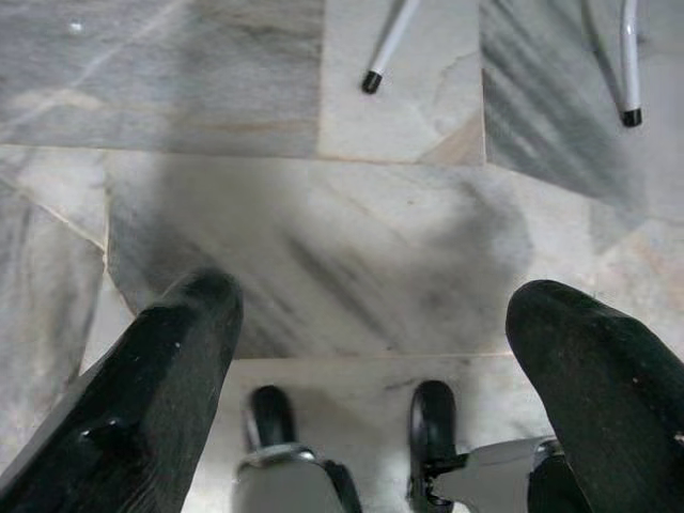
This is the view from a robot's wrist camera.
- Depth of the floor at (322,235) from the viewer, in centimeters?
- approximately 68.7 cm
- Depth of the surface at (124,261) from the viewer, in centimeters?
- approximately 64.1 cm
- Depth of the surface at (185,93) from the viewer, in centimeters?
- approximately 69.4 cm
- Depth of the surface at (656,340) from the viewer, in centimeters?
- approximately 6.9 cm
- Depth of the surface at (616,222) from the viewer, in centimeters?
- approximately 77.2 cm
